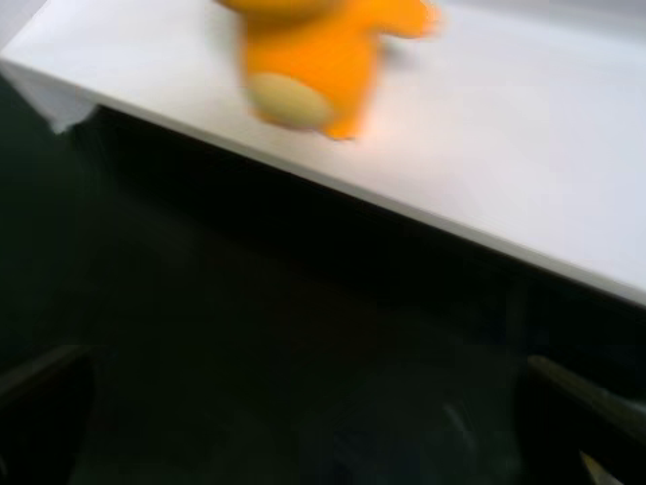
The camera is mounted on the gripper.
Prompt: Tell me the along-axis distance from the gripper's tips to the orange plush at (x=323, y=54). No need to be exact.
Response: 12 cm

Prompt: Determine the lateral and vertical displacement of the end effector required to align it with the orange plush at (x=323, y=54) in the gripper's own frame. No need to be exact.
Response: 1 cm to the right, 6 cm up

